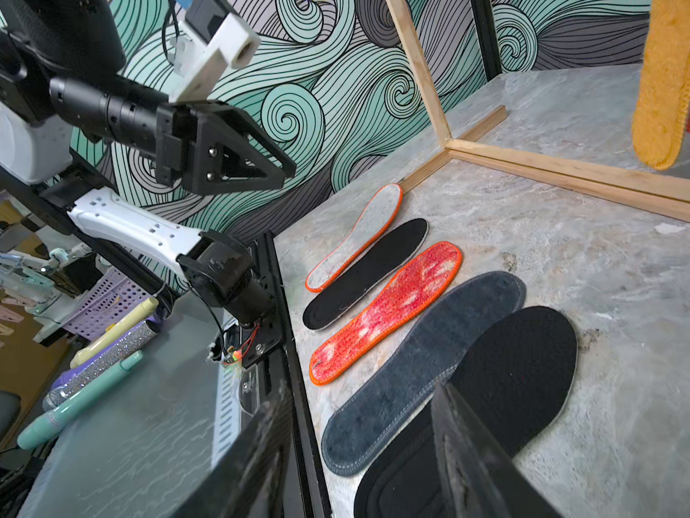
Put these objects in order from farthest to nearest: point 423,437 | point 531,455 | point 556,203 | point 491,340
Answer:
point 556,203, point 491,340, point 423,437, point 531,455

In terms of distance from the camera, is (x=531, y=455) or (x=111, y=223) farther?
(x=111, y=223)

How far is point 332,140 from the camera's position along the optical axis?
755 millimetres

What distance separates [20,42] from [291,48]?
51.4 cm

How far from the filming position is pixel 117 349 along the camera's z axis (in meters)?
0.67

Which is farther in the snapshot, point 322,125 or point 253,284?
point 322,125

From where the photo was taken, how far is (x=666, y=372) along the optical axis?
199 millimetres

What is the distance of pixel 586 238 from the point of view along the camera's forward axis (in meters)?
0.30

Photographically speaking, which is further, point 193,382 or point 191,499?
point 193,382

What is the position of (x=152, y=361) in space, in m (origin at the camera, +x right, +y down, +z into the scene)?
(-0.405, 0.202, 0.632)

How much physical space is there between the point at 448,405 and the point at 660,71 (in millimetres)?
289

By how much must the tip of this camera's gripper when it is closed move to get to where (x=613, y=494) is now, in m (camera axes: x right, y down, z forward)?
(0.163, 0.087, 0.079)

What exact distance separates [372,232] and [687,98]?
1.245 feet

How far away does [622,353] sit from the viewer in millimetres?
220

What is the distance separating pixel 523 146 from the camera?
1.562ft

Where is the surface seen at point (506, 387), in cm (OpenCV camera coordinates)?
(13.8, 10.1, 24.2)

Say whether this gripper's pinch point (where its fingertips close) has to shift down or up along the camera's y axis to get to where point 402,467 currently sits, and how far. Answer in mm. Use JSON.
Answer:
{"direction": "down", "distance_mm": 113}

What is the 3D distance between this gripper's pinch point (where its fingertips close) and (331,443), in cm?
22.9

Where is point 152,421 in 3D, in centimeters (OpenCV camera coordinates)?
(-31.0, 24.3, 48.4)

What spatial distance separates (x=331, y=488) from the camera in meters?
0.27

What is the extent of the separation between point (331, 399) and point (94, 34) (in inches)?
15.02

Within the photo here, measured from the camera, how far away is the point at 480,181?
0.47 m

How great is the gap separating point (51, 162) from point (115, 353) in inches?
17.96

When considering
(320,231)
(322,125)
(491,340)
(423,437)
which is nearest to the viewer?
(423,437)

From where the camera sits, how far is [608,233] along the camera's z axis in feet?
0.96

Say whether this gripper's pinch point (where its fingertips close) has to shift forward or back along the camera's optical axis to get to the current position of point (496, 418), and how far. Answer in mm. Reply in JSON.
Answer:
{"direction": "forward", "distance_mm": 135}

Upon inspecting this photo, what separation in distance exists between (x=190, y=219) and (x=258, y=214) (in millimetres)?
166
